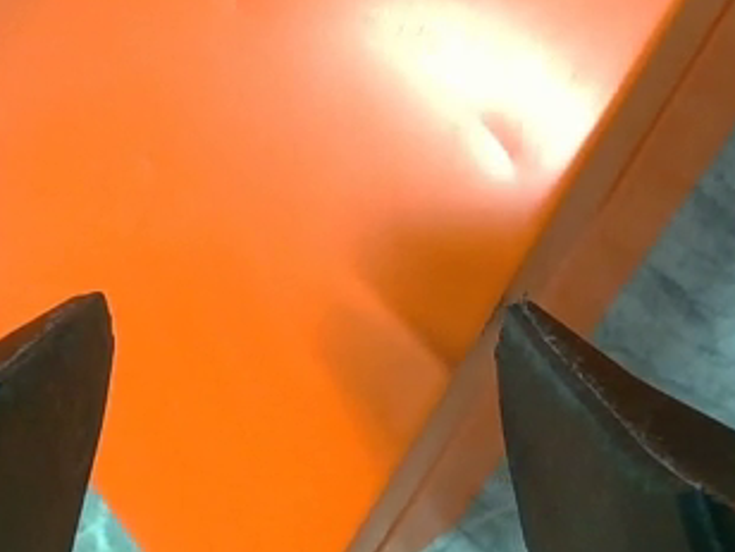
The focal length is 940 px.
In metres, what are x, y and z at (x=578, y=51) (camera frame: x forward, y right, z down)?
(0.132, 0.030, -0.032)

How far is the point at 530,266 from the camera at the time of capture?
150 mm

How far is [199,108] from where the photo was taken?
0.605 feet

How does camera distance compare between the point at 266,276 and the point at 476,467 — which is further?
the point at 476,467

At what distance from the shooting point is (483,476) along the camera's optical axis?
244mm

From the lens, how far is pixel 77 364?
133 millimetres

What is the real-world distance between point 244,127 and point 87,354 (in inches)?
2.34

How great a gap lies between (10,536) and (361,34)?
3.69 inches

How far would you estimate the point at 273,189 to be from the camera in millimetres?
177

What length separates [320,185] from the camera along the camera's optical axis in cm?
16.9

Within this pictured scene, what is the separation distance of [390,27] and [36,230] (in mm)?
122

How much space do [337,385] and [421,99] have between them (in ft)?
0.188

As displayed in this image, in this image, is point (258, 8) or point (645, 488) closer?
point (645, 488)

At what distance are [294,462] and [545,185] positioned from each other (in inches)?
3.20

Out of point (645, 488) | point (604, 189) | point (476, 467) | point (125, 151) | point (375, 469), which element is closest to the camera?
point (645, 488)

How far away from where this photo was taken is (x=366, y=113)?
0.520ft

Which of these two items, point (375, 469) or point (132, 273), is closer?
point (375, 469)

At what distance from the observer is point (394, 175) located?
0.158m

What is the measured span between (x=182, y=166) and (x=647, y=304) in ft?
0.349

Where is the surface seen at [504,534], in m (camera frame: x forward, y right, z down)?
(0.254, 0.036, 0.067)

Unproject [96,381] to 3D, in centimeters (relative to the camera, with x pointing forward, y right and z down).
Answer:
(14.3, -4.1, 1.6)

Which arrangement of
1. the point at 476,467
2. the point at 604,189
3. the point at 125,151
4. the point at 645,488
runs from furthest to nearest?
the point at 476,467, the point at 125,151, the point at 604,189, the point at 645,488

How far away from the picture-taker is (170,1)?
182mm
